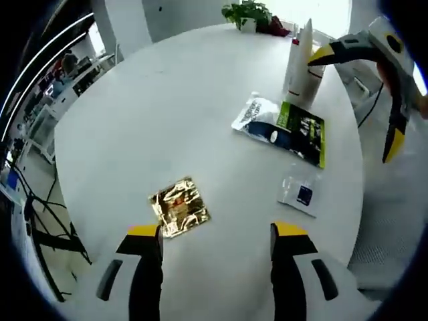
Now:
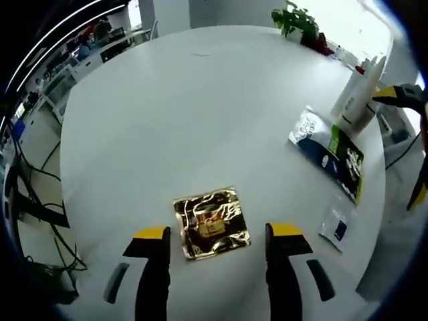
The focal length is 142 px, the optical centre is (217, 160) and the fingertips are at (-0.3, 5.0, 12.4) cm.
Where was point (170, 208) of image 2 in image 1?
[147, 202]
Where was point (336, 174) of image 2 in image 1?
[289, 145]
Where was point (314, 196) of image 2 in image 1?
[266, 170]
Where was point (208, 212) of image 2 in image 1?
[174, 198]
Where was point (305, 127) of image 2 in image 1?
[250, 112]
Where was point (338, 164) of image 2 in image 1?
[290, 135]
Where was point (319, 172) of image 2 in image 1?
[269, 147]
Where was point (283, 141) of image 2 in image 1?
[230, 129]
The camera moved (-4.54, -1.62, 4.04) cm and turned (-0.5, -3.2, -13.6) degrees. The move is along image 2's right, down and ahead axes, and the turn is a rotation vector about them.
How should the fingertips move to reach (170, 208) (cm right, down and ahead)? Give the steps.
Same point in image 1: (147, 202)
Lens distortion: noticeable, but triangulation still works here
Corrected for the turn = (147, 202) rotated by (0.5, 3.2, 13.6) degrees = (149, 183)
Parallax in y = 183 - 208 = -25 px
Pixels from centre = 183 - 160 = 23 px
Depth = (focal length * move down - pixels from centre * move ahead) / parallax = (142 * (-1.62) - 23 * 4.04) / (-25) = (-230.04 - 92.92) / (-25) = -322.96 / (-25) = 12.9 cm
Right of the camera: about -4.6 cm
Down from the camera: about 4.7 cm
From the fingertips = (right, down, depth) - fingertips = (-4.6, 4.7, 12.9) - (-0.3, 5.0, 12.4) = (-4.3, -0.3, 0.5) cm
Would the fingertips close on that exact spot? maybe
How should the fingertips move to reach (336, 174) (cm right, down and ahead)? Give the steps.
Same point in image 1: (289, 145)
Lens distortion: too large to triangulate
Depth: about 14.5 cm
Right of the camera: about 16.8 cm
Down from the camera: about 2.0 cm
From the fingertips = (right, down, depth) - fingertips = (16.8, 2.0, 14.5) - (-0.3, 5.0, 12.4) = (17.1, -3.0, 2.1) cm
Would the fingertips close on that exact spot? no
